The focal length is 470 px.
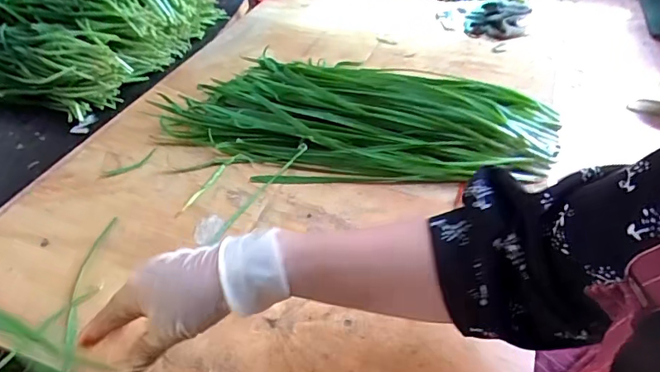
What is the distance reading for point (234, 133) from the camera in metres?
0.633

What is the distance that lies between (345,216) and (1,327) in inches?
13.95

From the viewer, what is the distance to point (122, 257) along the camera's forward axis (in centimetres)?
50.3

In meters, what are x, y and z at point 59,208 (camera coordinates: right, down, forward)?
(-0.320, 0.027, 0.560)

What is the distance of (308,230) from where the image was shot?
20.66 inches

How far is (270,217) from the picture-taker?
20.95 inches

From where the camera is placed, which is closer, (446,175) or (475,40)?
(446,175)

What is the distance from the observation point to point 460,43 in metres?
0.880

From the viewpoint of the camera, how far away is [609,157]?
2.366 m

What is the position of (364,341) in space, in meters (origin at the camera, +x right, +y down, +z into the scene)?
(0.032, 0.141, 0.418)

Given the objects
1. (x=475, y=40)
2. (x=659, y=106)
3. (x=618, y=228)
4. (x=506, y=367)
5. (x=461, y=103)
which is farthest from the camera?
(x=659, y=106)

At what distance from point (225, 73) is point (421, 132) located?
1.227 ft

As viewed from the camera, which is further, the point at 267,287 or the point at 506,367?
the point at 506,367

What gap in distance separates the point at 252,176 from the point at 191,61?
324mm

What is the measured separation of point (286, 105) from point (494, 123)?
0.907 ft

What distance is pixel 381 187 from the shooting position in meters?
0.573

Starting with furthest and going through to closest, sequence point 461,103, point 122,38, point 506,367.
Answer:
point 122,38
point 461,103
point 506,367

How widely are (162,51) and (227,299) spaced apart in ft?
2.105

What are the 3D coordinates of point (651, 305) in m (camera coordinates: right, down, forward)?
(0.147, 0.055, 0.208)

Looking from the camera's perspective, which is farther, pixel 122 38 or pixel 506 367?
pixel 122 38

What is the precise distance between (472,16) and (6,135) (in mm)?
857

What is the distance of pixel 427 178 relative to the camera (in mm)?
572

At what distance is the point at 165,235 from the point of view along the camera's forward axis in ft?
1.720
